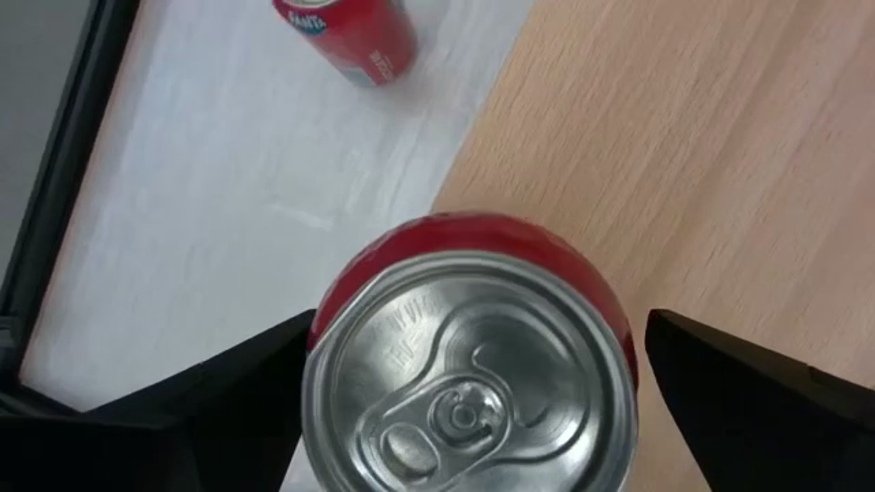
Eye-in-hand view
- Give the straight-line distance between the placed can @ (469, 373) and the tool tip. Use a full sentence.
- The placed can @ (469, 373) lies roughly 0.037 m from the fingertips.
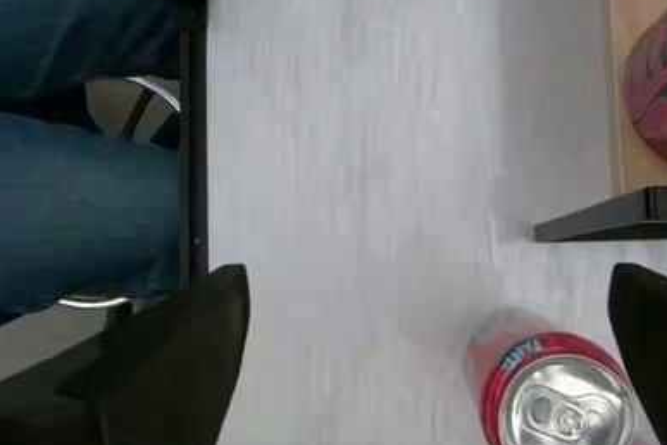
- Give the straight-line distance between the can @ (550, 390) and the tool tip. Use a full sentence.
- The can @ (550, 390) lies roughly 0.145 m from the fingertips.
